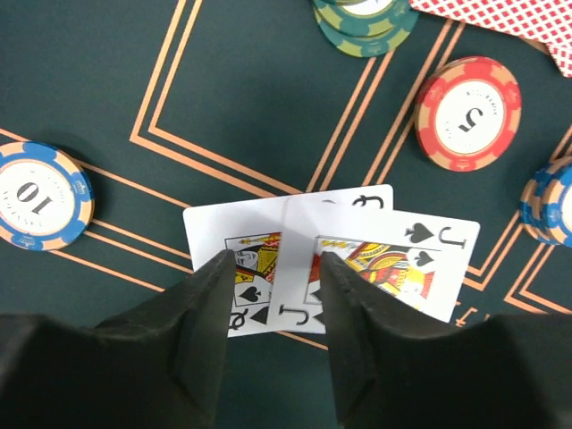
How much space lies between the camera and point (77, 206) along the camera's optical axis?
12.7 centimetres

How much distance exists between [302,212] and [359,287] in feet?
0.17

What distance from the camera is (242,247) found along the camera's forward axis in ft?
0.49

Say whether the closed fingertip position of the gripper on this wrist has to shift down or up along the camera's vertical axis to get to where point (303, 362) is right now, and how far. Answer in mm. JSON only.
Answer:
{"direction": "down", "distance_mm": 53}

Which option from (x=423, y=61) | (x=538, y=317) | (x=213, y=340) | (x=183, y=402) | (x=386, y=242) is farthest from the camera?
(x=386, y=242)

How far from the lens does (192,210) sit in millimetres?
144

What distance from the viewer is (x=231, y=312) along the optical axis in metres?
0.15

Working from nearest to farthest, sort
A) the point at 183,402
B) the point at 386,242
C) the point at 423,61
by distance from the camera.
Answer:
the point at 183,402 < the point at 423,61 < the point at 386,242

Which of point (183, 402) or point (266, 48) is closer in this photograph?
point (183, 402)

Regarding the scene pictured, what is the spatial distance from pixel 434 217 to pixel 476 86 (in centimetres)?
5.5

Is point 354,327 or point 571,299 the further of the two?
point 571,299

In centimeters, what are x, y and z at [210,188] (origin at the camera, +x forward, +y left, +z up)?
(14.2, 3.0, 1.0)

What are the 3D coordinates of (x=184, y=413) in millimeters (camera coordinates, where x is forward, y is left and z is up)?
(81, 23, -46)

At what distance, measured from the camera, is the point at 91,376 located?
0.155 feet

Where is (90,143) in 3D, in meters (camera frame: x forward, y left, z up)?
(0.133, 0.074, 0.027)

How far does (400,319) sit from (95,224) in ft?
0.40

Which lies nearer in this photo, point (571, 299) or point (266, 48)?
point (266, 48)

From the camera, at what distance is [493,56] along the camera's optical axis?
13.7 cm

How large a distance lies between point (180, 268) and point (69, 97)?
78 millimetres

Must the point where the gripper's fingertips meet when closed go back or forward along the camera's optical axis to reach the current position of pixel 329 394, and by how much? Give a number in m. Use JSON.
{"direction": "forward", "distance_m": 0.027}

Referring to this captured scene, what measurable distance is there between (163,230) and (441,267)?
0.408 ft

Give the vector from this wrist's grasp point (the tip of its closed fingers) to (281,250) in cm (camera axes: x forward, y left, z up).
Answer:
(0.3, -0.2, 0.3)

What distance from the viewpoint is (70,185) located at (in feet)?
0.41

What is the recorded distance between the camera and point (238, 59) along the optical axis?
129 mm

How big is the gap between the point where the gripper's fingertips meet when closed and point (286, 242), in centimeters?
0.8

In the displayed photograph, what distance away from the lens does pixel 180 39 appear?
0.413 feet

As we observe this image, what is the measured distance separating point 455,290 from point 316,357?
0.240 feet
